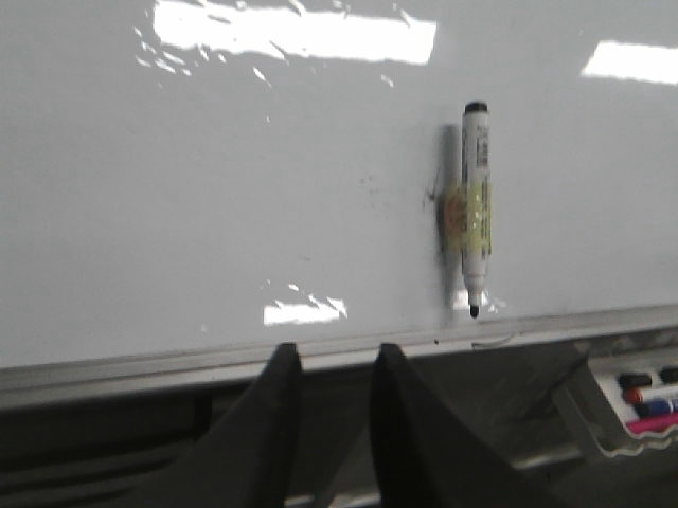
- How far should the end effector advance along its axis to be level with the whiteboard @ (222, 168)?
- About 0.171 meters along the axis.
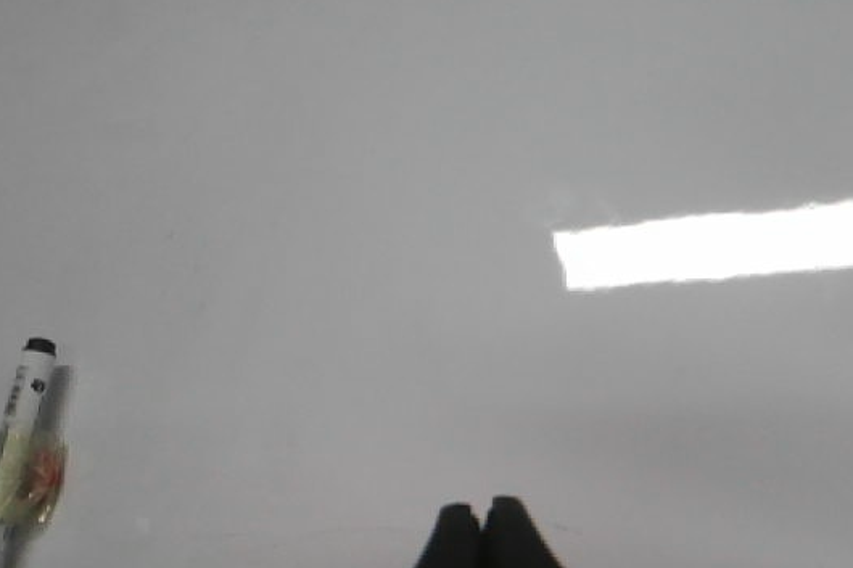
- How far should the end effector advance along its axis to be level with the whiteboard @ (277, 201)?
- About 0.318 meters along the axis.
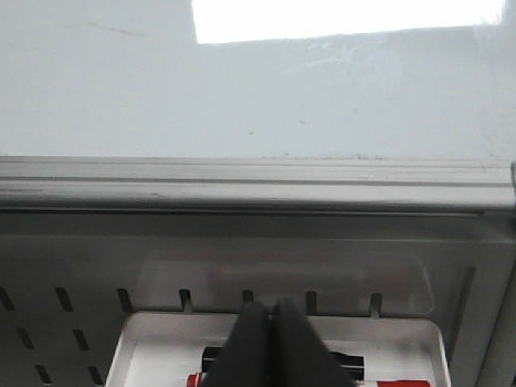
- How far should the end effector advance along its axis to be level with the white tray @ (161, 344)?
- About 0.196 meters along the axis.
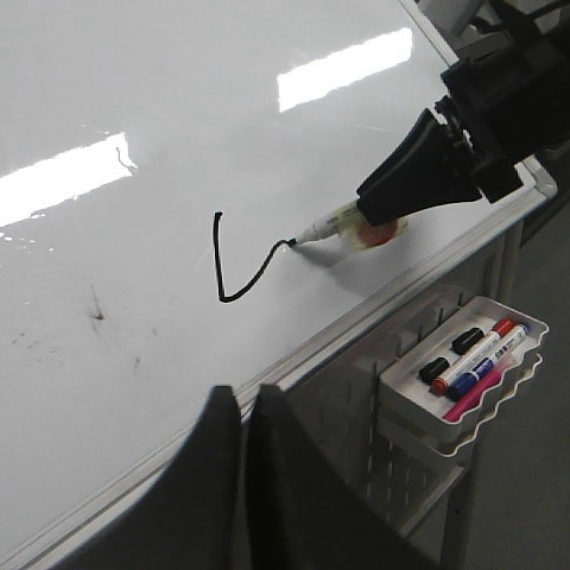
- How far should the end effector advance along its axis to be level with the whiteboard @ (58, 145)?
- About 0.281 meters along the axis.
